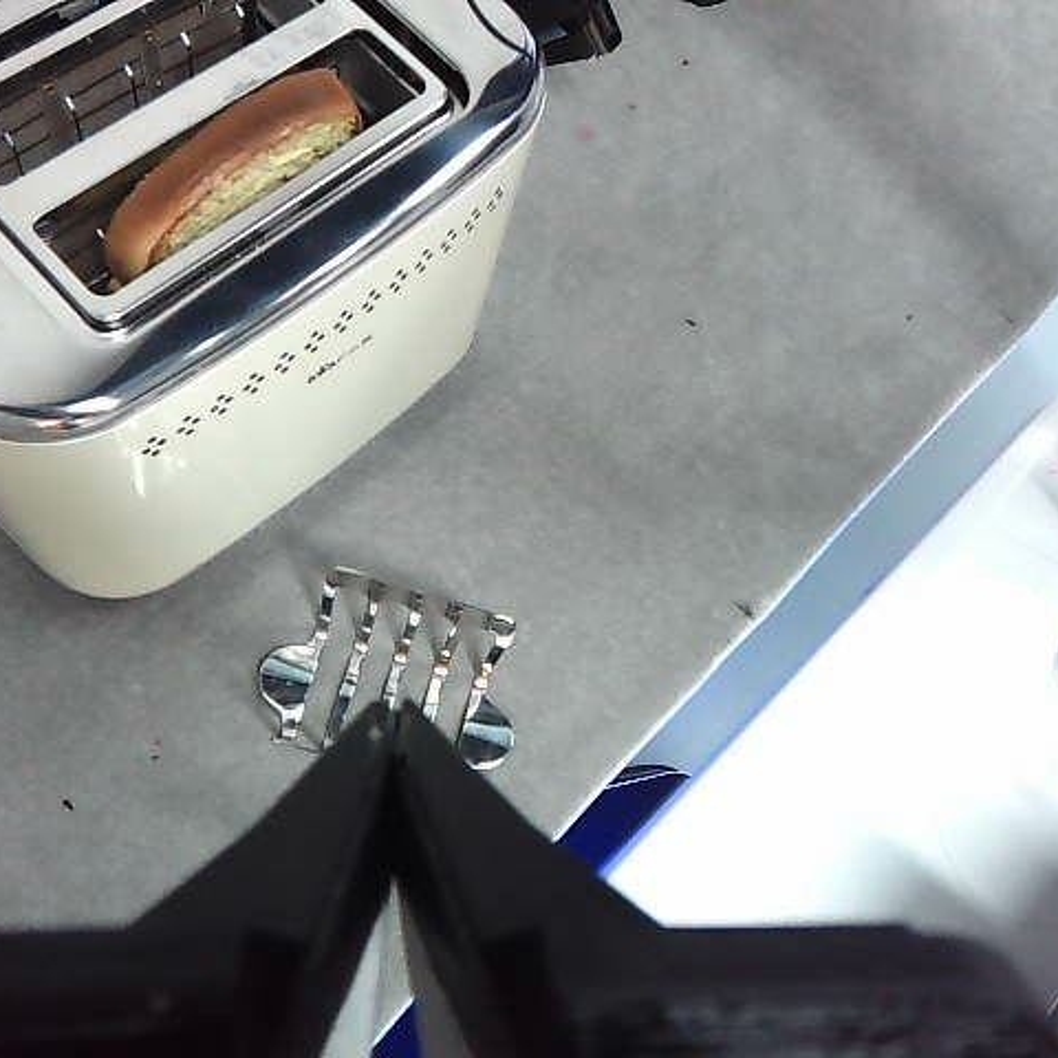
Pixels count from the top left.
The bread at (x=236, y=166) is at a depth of 12.2in.
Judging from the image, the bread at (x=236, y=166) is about 3.9in long.
